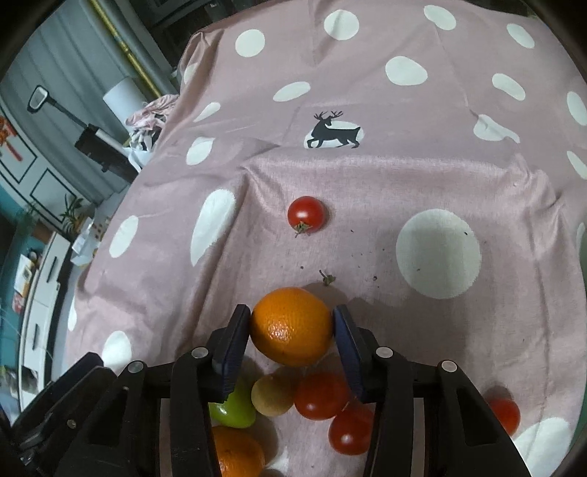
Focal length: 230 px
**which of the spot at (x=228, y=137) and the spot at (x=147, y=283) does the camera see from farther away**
the spot at (x=228, y=137)

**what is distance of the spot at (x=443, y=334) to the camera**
10.8 centimeters

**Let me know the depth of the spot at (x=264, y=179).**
18.4 centimeters

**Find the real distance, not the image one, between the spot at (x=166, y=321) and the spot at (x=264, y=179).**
15.3 centimeters

